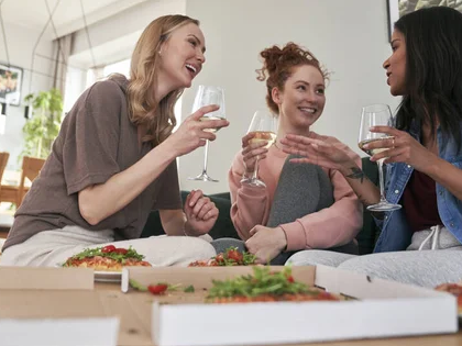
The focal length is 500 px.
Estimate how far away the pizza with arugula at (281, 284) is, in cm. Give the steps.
Edge pixels: (206, 299), (338, 296)
Real size ≈ 14.2 cm
Apparent size = sqrt((338 - 206)^2 + (299 - 296)^2) = 132 px
Distance from the camera = focal length * real size / apparent size = 500 * 14.2 / 132 = 53.8 cm
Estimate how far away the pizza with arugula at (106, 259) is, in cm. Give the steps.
Edge pixels: (62, 264), (151, 264)
Real size ≈ 17.4 cm
Apparent size = 151 - 62 = 89 px
Distance from the camera = focal length * real size / apparent size = 500 * 17.4 / 89 = 97.8 cm
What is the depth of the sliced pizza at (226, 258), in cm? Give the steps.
Edge pixels: (189, 264), (255, 262)
Real size ≈ 13.4 cm
Apparent size = sqrt((255 - 189)^2 + (264 - 262)^2) = 66 px
Distance from the camera = focal length * real size / apparent size = 500 * 13.4 / 66 = 101.5 cm
